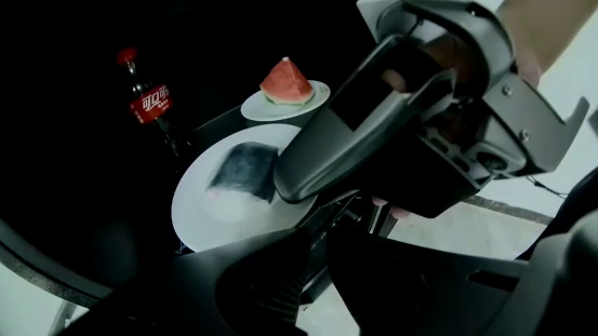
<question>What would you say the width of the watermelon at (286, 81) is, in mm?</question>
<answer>64 millimetres.</answer>
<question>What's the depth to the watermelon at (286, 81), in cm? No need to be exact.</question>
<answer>22 centimetres.</answer>
